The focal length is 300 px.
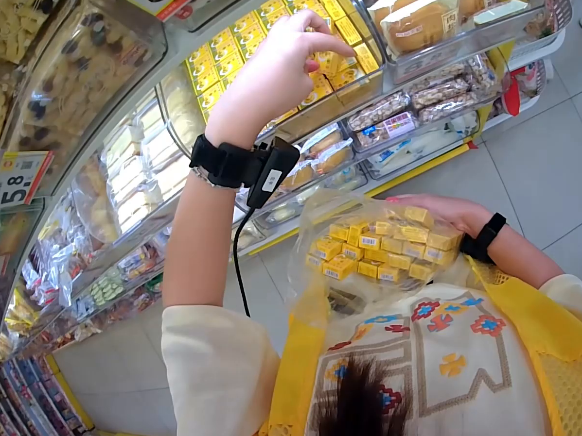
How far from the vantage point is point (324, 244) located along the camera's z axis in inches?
14.48

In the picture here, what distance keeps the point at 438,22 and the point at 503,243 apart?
0.291 metres

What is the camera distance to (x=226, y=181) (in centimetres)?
25.5

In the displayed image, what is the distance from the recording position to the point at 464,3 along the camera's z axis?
262mm

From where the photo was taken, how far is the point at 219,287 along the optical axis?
0.968 ft

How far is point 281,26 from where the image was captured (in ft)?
0.812

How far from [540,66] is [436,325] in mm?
950

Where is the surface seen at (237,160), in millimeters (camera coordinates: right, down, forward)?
(-47, -49, 253)

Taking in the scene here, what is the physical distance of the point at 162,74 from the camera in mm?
196

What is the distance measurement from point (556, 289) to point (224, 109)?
416 millimetres

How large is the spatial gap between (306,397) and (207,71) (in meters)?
0.406

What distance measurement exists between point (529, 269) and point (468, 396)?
0.235 metres

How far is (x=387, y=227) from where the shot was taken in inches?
13.97

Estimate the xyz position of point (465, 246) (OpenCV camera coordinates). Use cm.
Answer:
(26.6, 4.6, 40.2)

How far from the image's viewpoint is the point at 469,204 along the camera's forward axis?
358 mm

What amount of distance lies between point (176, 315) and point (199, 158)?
15.4 cm

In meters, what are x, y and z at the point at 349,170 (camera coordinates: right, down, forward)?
(0.147, -0.121, 0.735)

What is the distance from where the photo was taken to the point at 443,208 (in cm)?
36.9
